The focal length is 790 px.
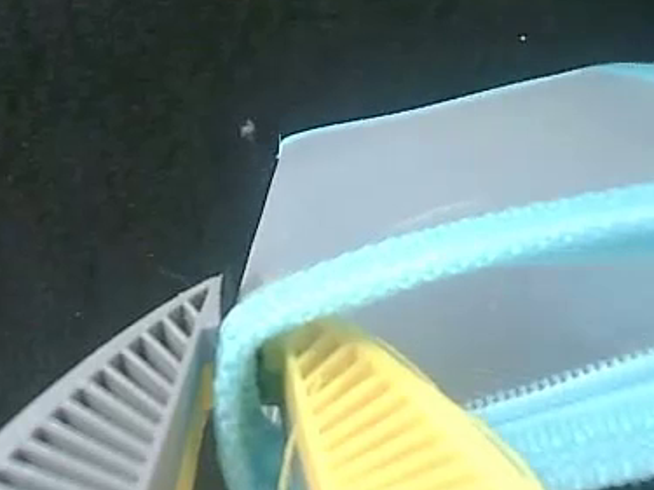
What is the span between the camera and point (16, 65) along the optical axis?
0.223 metres

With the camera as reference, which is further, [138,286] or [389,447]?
[138,286]

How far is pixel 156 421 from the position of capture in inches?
3.86

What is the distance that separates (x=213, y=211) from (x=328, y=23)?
0.065 meters

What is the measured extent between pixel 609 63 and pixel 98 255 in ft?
0.533

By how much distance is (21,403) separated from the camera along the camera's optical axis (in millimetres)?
251

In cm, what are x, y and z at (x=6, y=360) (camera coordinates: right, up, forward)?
(-9.9, -3.5, 24.7)

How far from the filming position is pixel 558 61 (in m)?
0.232

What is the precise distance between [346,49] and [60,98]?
84 millimetres

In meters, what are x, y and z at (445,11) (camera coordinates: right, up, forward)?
(0.035, 0.068, 0.228)

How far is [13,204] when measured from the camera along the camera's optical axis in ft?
0.764

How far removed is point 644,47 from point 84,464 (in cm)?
20.6

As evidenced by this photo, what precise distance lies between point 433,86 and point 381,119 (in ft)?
0.059

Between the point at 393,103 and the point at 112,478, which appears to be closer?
the point at 112,478

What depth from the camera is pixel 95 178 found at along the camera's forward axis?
23.2cm

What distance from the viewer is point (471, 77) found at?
0.759 feet

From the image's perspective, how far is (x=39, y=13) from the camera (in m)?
0.220

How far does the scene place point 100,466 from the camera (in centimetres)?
8.8

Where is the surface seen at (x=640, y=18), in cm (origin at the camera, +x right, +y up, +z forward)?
(9.3, 6.7, 23.3)

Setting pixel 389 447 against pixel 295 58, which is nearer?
pixel 389 447

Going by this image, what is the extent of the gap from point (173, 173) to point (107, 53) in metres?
0.039
